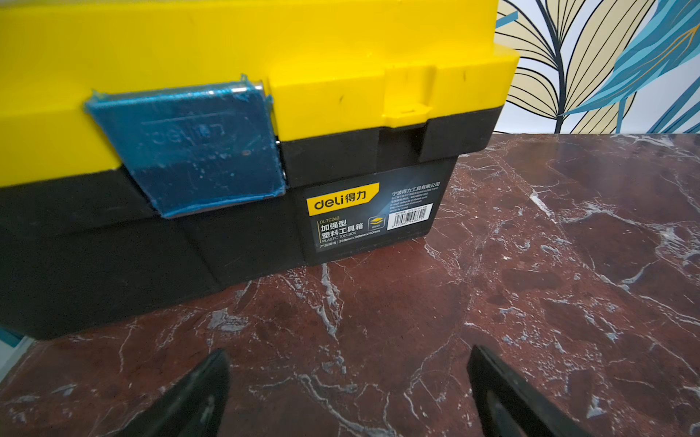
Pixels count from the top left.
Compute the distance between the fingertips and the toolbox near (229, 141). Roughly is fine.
about 10 cm

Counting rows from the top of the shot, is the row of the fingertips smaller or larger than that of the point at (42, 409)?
smaller

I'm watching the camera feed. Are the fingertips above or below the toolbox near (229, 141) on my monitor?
below

